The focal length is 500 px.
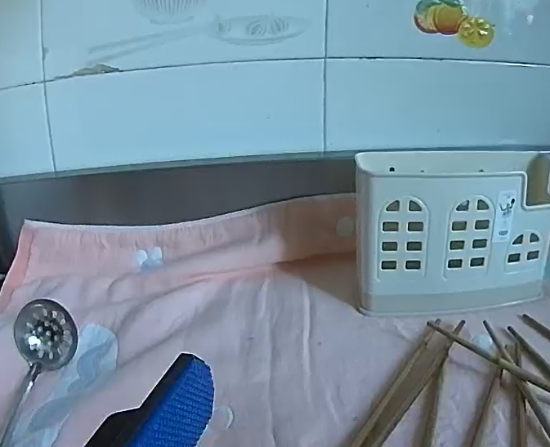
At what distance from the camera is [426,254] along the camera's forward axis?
437 mm

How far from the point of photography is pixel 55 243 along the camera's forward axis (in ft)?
1.825

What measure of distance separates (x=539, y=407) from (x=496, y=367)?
63 mm

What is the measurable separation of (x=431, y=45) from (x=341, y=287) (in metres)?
0.289

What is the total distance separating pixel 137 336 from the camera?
452 mm

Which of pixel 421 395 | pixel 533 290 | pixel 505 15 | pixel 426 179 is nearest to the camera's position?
pixel 421 395

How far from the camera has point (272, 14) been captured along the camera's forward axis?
0.511m

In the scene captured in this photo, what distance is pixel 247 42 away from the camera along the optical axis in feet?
1.717

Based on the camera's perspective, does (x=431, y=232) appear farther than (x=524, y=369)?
Yes

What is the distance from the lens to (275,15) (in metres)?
0.511

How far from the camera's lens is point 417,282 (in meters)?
0.449

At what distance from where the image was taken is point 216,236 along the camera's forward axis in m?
0.561

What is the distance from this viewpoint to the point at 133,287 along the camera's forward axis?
52.9 centimetres

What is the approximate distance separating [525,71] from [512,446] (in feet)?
1.460

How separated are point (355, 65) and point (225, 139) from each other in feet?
0.547

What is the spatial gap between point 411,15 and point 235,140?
0.242m

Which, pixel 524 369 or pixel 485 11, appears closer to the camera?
pixel 524 369

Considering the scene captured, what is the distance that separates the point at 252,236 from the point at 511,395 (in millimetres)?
315

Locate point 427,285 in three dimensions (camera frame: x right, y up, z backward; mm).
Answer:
(139, -58, -449)

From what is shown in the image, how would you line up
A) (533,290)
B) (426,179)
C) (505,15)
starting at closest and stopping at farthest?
1. (426,179)
2. (533,290)
3. (505,15)

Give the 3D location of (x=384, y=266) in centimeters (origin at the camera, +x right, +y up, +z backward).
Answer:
(9.9, -3.9, -44.7)

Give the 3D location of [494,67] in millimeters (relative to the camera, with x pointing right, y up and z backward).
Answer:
(254, 189, -536)

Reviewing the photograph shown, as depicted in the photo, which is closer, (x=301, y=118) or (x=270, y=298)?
(x=270, y=298)
